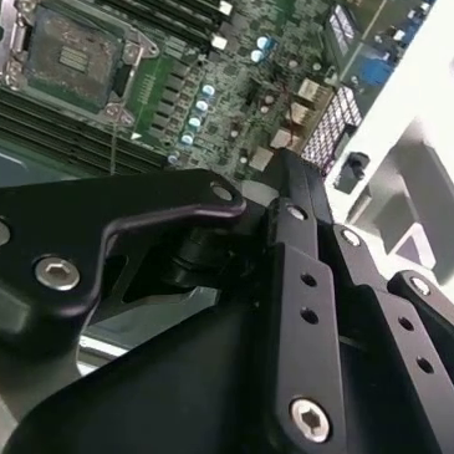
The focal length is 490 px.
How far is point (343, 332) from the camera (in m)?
0.11
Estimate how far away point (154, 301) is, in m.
0.11
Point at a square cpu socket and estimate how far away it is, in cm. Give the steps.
Pixel: (74, 56)
Endpoints: (29, 45), (113, 76)
Apparent size = sqrt((113 - 29)**2 + (76 - 45)**2) = 90 px
Actual size ~ 5.8 cm
Depth = focal length * actual size / apparent size = 490 * 5.8 / 90 = 31.6 cm
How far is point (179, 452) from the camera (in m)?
0.06
